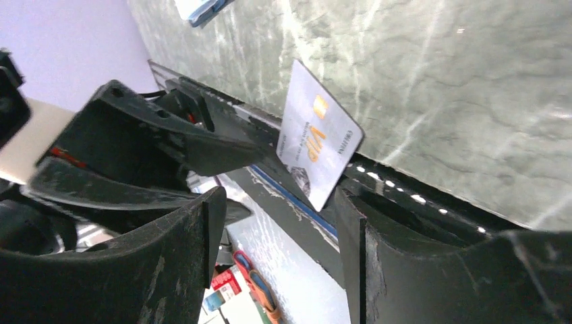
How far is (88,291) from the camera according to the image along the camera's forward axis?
0.05 m

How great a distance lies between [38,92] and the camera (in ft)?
1.83

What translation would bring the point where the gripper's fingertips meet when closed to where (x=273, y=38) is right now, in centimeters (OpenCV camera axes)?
(-0.4, -8.4, 0.8)

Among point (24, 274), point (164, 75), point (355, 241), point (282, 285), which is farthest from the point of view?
point (164, 75)

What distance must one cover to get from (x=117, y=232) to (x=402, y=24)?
19.9 cm

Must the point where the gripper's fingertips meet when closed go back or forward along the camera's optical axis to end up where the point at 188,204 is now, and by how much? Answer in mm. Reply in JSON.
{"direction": "back", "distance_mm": 30}

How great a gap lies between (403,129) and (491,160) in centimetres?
3.1

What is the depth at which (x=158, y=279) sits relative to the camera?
7.6cm

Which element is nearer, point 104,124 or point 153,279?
point 153,279

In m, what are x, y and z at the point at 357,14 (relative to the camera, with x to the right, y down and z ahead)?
(0.023, -0.051, 0.102)

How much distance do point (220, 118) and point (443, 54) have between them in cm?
27.0

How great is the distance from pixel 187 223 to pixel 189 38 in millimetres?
259

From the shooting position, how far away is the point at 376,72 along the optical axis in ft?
0.35

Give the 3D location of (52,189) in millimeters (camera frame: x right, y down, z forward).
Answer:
(-131, 16, 159)

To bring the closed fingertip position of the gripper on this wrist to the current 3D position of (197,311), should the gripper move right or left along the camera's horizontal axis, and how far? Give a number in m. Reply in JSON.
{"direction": "left", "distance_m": 0.029}

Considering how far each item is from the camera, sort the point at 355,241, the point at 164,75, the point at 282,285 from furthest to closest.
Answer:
1. the point at 164,75
2. the point at 282,285
3. the point at 355,241

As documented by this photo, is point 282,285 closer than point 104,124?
No

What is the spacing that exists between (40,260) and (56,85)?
0.70 meters

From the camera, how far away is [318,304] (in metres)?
0.29

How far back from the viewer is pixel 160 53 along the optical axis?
48.8cm

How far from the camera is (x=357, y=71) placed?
0.376ft

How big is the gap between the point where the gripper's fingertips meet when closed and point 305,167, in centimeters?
4.2

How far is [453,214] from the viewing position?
0.338 ft

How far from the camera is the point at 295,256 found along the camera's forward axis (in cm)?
28.7

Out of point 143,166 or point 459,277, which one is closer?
point 459,277

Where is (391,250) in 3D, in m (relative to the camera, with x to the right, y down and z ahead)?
(0.024, 0.021, 0.070)

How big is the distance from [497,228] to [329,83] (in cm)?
8.4
